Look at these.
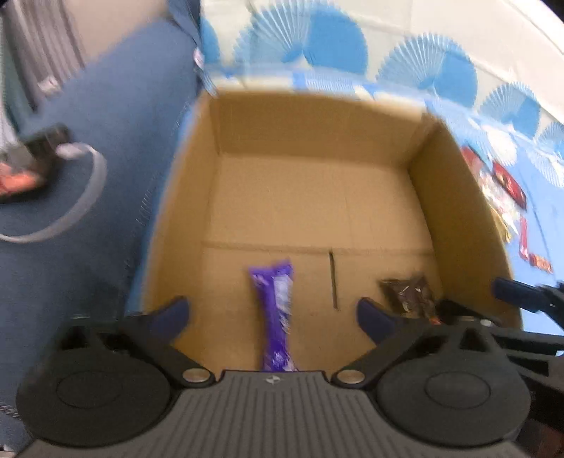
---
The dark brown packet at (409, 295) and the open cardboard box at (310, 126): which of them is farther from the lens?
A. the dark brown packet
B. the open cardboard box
B
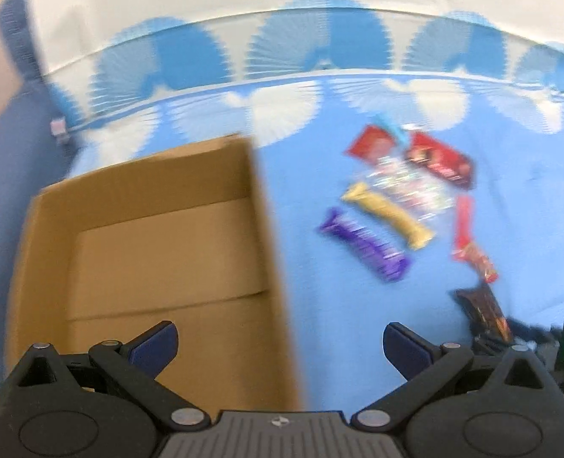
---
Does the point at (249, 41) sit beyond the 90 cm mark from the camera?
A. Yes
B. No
B
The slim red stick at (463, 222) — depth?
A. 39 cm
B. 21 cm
A
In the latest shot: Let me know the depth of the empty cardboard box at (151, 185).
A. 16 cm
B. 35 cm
B
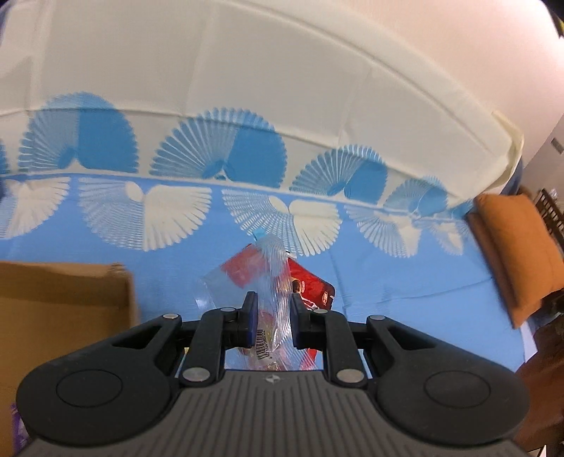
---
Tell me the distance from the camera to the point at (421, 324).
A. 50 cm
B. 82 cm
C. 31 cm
A
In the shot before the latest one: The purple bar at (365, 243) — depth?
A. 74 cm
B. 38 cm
B
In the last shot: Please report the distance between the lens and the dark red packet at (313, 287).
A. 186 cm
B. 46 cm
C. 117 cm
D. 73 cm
B
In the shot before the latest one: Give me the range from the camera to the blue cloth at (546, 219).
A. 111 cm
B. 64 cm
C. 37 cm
C
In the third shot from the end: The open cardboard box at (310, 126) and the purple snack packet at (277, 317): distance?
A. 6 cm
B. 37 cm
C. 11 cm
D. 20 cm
D
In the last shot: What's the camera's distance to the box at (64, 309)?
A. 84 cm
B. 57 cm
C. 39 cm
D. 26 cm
D
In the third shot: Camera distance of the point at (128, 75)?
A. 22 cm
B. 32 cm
B
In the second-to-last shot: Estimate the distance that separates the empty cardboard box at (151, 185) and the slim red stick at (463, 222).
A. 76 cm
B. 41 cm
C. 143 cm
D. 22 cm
B
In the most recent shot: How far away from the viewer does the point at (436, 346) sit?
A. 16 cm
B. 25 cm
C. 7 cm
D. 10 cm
C
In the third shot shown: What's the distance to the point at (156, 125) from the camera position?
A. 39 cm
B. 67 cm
A
